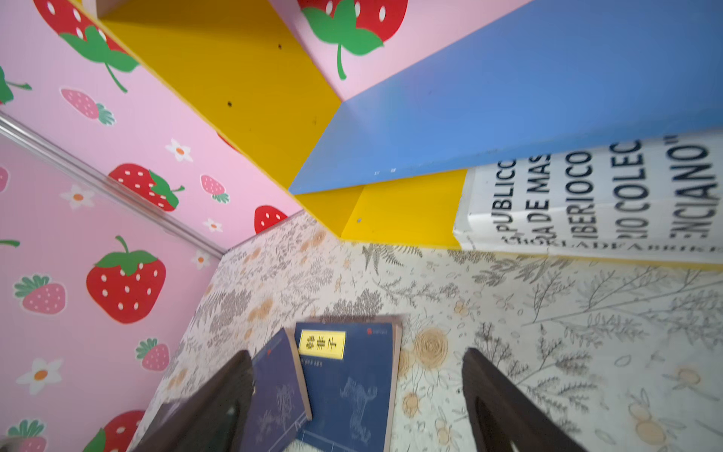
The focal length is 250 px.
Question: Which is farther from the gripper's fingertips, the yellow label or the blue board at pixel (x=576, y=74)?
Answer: the yellow label

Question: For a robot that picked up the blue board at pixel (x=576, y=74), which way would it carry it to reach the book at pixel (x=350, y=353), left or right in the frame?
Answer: left

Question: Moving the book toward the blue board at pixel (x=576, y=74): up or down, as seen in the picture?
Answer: up

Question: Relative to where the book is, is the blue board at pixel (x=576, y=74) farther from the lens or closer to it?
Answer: closer

